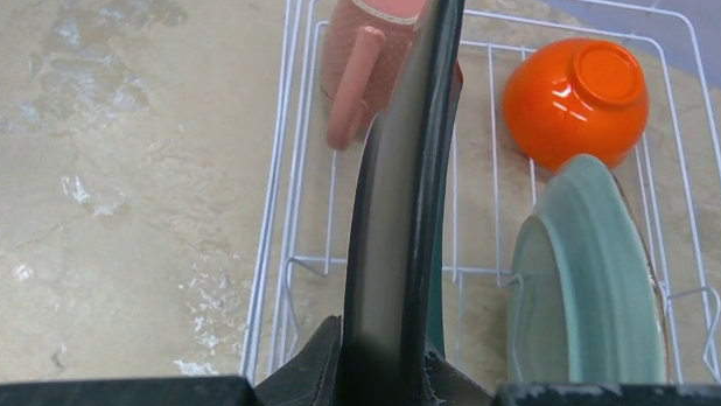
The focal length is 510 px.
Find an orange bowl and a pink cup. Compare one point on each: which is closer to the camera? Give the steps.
Orange bowl: at (575, 98), depth ≈ 34.9 cm
Pink cup: at (379, 5), depth ≈ 28.3 cm
Compare the depths: 28.3 < 34.9
Closer: pink cup
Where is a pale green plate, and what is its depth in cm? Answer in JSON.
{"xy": [586, 328], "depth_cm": 18.8}
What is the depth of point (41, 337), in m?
0.321
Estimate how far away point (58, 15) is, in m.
0.396
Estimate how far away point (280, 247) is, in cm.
36.2
